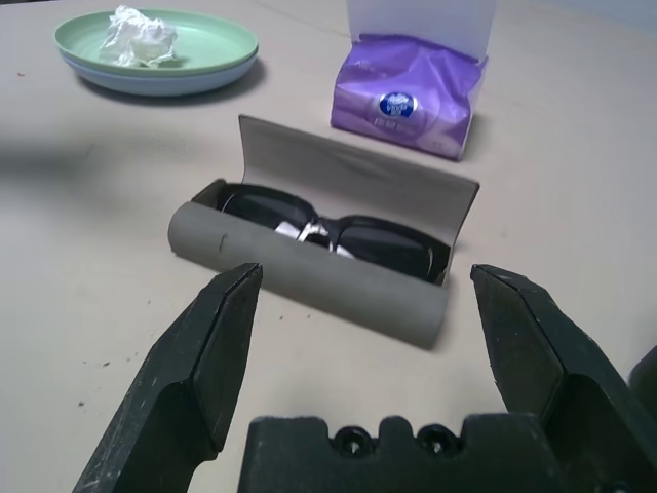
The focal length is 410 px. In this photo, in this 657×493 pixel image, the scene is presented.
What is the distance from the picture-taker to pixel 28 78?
36.4 centimetres

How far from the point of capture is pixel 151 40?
0.36m

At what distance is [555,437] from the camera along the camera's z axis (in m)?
0.08

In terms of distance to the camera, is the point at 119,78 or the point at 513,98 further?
the point at 513,98

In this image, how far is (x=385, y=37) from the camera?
0.33 m

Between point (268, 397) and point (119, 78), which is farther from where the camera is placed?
point (119, 78)

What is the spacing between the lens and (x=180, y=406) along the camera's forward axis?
0.248 feet

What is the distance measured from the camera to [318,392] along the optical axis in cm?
17.6

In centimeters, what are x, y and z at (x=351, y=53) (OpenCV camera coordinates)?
(2.0, -15.4, 33.0)

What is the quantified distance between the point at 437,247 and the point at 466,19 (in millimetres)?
190

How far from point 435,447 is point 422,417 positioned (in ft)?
0.40

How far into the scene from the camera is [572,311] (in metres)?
0.23

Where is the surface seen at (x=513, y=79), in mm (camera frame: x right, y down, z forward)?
(233, -204, 504)

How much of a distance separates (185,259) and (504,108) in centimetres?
37.3

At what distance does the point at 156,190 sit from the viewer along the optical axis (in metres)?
0.27

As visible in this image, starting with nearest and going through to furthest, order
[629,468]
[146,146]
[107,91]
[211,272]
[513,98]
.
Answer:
[629,468], [211,272], [146,146], [107,91], [513,98]

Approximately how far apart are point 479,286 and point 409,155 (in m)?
0.24

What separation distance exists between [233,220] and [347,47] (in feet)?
1.32

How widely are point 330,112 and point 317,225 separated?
195mm

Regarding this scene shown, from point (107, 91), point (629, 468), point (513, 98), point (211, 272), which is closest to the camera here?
point (629, 468)

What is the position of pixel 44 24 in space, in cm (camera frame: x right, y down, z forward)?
(-33.4, -25.8, 47.2)

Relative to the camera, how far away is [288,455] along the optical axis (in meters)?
0.06

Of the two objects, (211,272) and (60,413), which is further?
(211,272)
